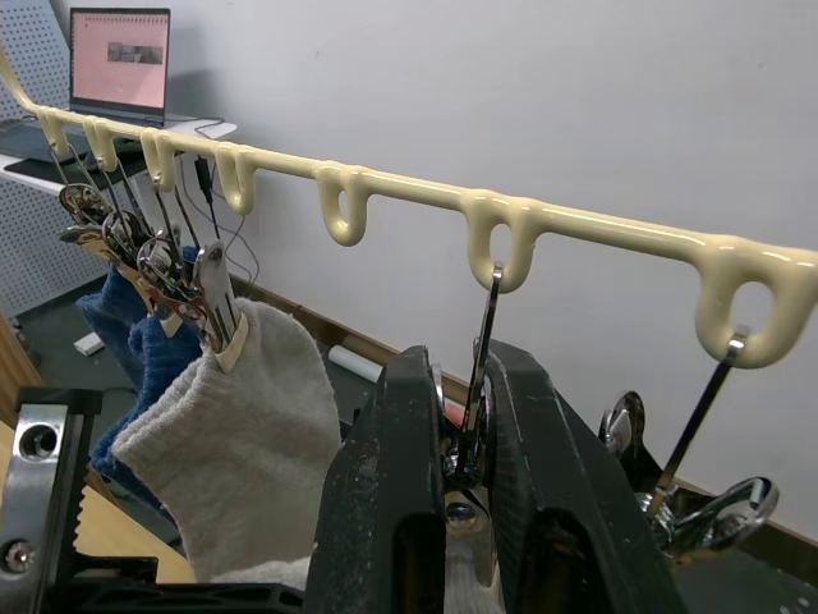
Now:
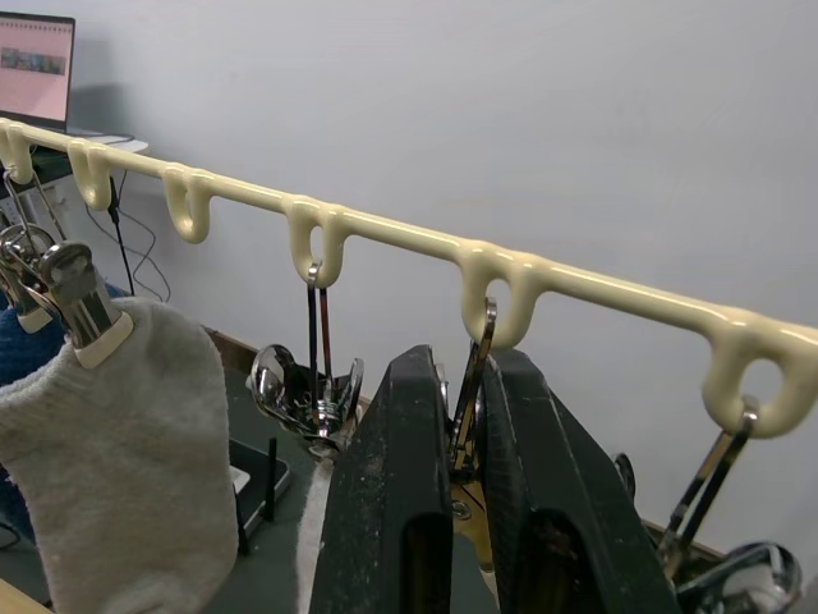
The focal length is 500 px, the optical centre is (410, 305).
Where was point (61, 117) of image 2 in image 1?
[160, 104]
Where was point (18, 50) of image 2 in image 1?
[121, 43]
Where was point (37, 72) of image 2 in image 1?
[138, 63]
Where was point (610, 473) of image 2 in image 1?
on the gripper
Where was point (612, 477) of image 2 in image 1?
on the gripper
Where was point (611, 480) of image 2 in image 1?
on the gripper
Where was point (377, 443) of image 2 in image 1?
on the gripper
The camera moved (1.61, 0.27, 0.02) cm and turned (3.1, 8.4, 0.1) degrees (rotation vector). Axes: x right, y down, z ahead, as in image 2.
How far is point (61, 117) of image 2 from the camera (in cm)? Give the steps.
Match in image 1: (160, 104)
Lens distortion: small
Corrected for the turn = (160, 104) rotated by (-3.1, -8.4, -0.1) degrees = (67, 119)
Shift in x = 67 - 61 = 6 px, too small to triangulate
Estimated depth ≈ 101.3 cm
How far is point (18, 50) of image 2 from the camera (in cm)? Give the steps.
Match in image 1: (121, 43)
Lens distortion: small
Corrected for the turn = (121, 43) rotated by (-3.1, -8.4, -0.1) degrees = (23, 52)
Shift in x = 23 - 18 = 5 px, too small to triangulate
Estimated depth ≈ 103.2 cm
